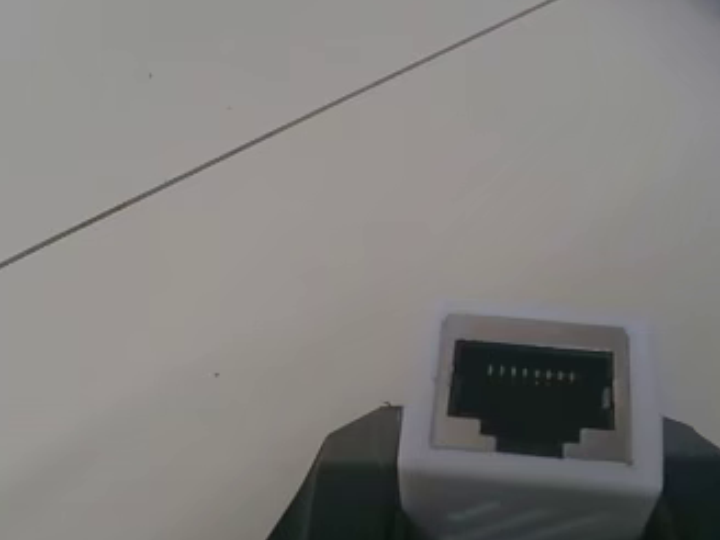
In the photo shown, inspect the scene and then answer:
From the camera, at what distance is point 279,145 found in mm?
158

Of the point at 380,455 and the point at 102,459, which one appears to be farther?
the point at 102,459

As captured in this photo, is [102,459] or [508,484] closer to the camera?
[508,484]

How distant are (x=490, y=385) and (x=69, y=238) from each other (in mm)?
94

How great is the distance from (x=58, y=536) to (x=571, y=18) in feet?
0.463

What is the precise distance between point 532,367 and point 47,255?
9.5 centimetres

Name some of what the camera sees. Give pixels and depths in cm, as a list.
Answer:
- white coupler [534, 415]: 7.1 cm

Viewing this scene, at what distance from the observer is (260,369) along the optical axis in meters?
0.124

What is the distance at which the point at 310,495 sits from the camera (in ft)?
0.233

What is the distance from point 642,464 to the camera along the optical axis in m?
0.068

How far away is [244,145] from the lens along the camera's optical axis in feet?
0.520

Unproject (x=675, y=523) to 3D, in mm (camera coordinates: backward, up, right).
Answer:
(-66, -20, 25)

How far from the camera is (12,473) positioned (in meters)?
0.115

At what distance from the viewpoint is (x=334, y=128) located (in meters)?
0.161

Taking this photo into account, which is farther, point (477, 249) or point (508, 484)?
point (477, 249)

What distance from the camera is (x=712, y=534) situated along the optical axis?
64mm

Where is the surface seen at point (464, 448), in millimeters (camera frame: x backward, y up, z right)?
(-69, -15, 9)

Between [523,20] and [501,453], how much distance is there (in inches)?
5.29
